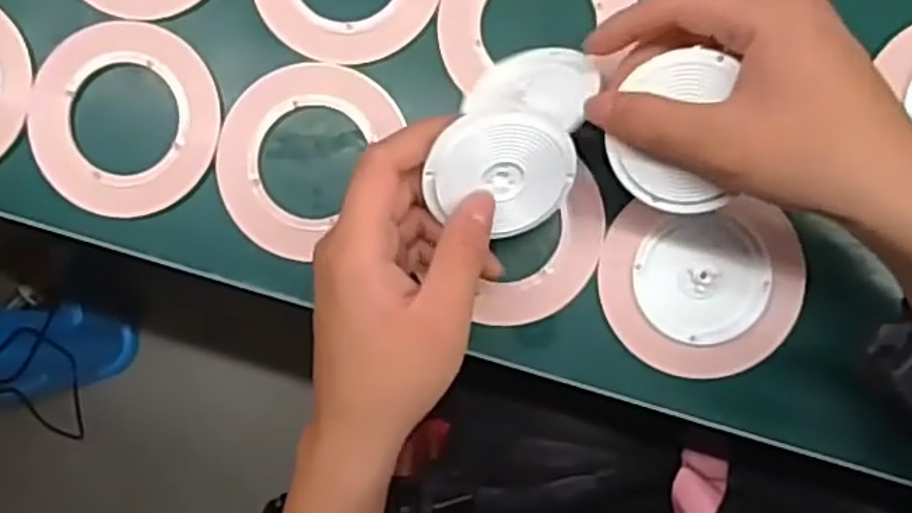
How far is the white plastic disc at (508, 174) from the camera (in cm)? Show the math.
Edges: (422, 175), (576, 175)
True span ≈ 6.8 cm
Span in the image = 576 - 422 = 154 px
Focal length ≈ 820 px
Depth = focal length × true span / span in the image = 820 × 6.8 / 154 = 36.2 cm
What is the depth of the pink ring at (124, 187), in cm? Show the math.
Edges: (120, 20), (120, 218)
True span ≈ 10.5 cm
Span in the image = 218 - 20 = 198 px
Depth = focal length × true span / span in the image = 820 × 10.5 / 198 = 43.5 cm
